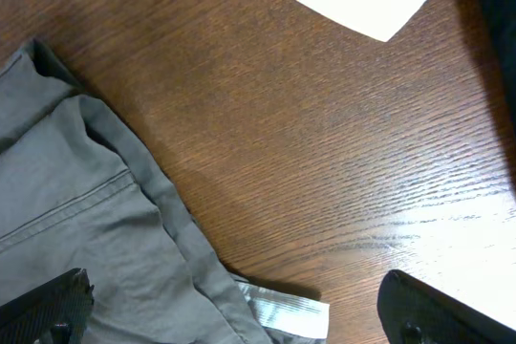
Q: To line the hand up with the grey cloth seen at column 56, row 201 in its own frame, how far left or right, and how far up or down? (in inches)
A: 4.7 in left / 1.3 in down
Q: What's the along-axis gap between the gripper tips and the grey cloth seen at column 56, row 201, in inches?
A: 4.2 in
